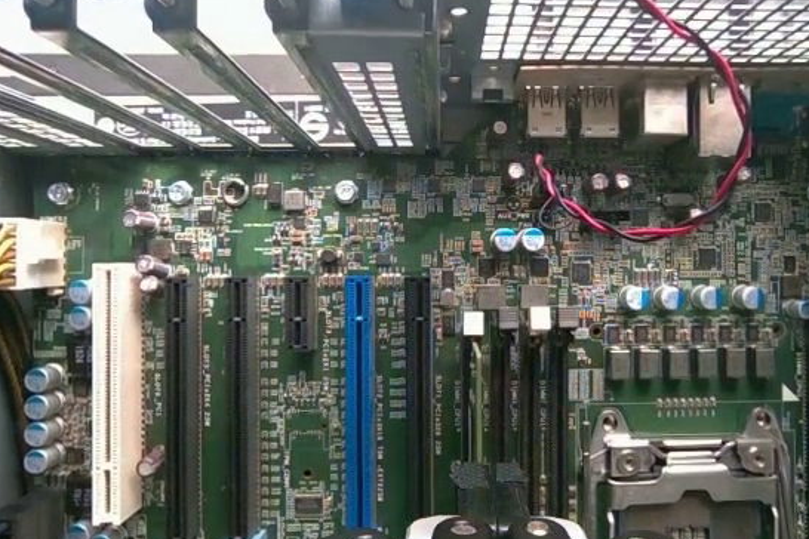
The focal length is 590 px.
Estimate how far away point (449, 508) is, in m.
0.208
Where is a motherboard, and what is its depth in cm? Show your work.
Pixel: (310, 341)
Edges: (35, 363), (805, 337)
Apparent span = √((805 - 35)² + (363 - 337)²) = 770 px
Actual span ≈ 27.9 cm
Depth = focal length × actual span / apparent span = 590 × 27.9 / 770 = 21.4 cm
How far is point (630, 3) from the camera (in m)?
0.135
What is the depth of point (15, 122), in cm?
16.3
